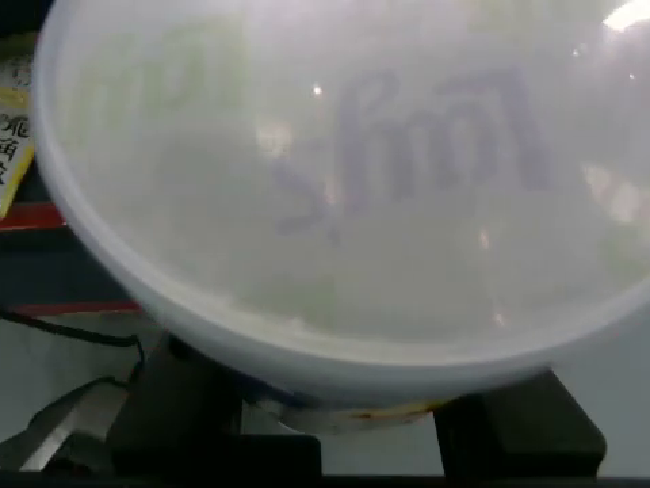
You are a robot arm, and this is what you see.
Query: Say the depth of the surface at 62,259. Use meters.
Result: 0.978 m
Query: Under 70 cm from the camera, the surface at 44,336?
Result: no
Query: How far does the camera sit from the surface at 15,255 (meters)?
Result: 0.982 m
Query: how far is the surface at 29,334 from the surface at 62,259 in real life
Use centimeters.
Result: 20.4 cm
